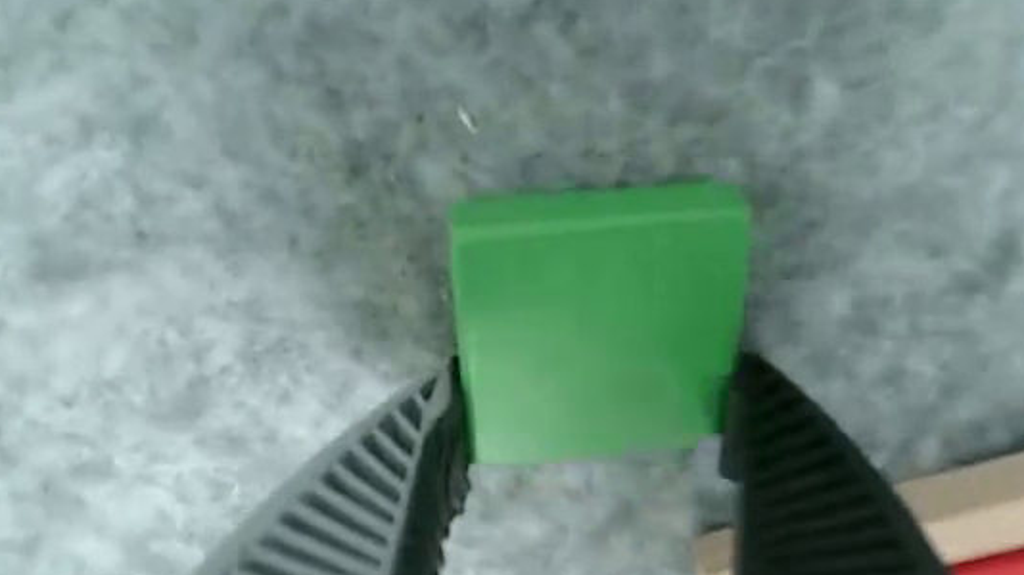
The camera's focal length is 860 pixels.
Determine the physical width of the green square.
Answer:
Approx. 35 mm
